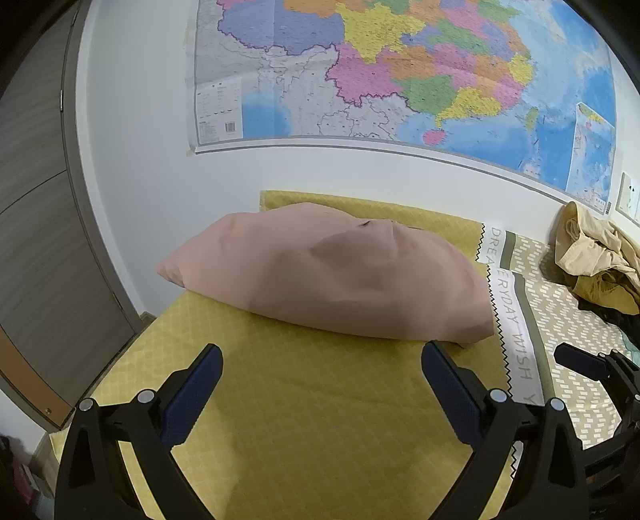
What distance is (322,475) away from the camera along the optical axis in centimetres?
13.5

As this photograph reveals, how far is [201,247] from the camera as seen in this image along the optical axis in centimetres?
34.3

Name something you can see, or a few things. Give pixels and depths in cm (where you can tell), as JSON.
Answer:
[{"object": "door", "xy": [40, 239]}, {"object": "pink garment", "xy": [331, 275], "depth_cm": 27.6}, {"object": "map", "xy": [400, 72], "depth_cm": 26.7}, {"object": "yellow bed cover", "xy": [303, 407], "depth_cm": 18.2}]

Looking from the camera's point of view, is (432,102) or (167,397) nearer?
(167,397)

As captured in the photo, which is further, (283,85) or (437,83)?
(283,85)

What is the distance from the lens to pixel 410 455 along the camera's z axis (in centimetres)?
14.4

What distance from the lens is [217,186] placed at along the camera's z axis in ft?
1.629

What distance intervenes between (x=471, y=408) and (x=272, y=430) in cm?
15.5

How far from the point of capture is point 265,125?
0.383 m

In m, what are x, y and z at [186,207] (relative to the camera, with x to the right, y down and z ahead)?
(-0.348, -0.178, 0.559)

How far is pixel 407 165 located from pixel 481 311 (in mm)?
264

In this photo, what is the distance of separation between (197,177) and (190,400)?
0.553 m

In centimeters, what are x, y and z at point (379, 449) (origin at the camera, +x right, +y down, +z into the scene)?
(4.4, 13.0, 15.0)

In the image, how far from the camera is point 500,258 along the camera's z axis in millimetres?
359

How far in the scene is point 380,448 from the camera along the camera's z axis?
0.493ft

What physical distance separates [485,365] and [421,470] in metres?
0.133

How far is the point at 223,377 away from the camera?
0.658 feet

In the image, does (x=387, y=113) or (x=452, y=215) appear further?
(x=452, y=215)
